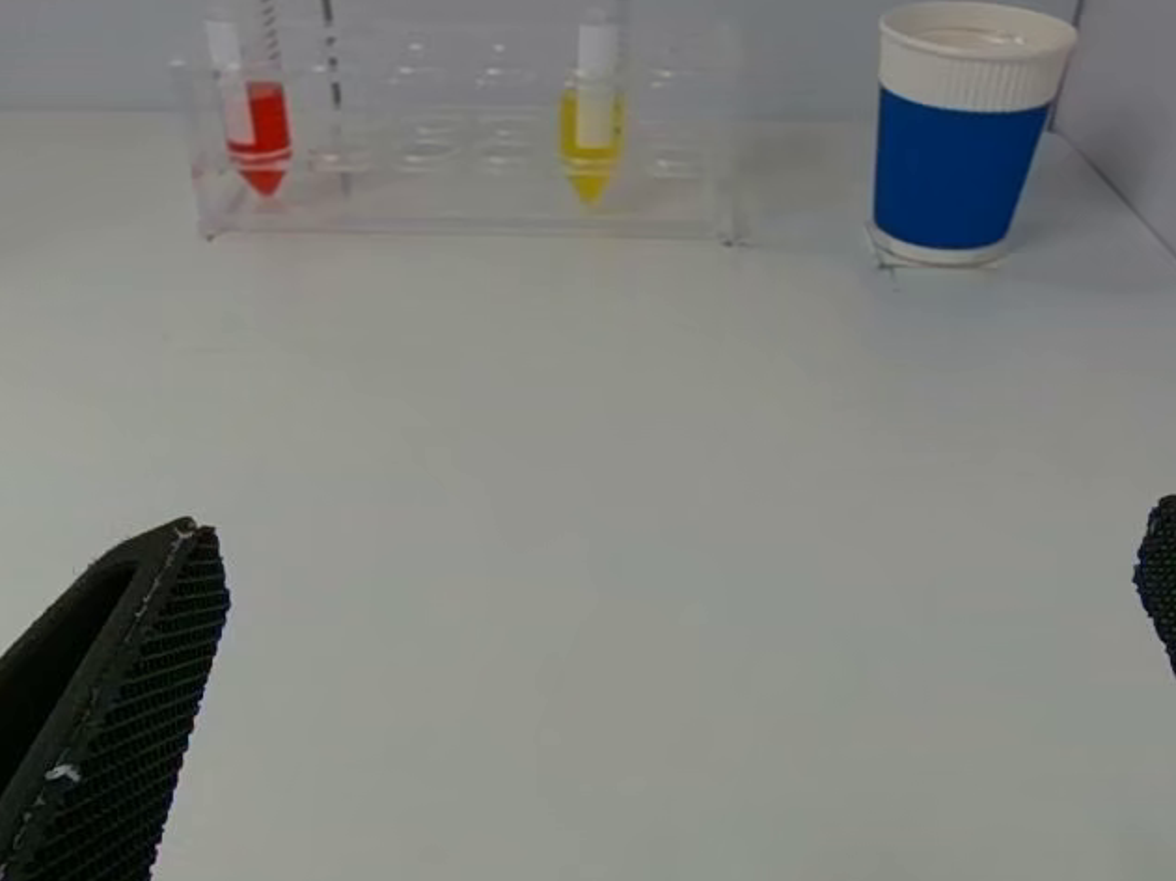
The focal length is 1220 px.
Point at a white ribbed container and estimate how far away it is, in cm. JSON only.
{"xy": [973, 56], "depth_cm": 45.6}
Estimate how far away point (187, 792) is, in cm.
27.9
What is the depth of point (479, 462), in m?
0.393
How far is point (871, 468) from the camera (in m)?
0.392
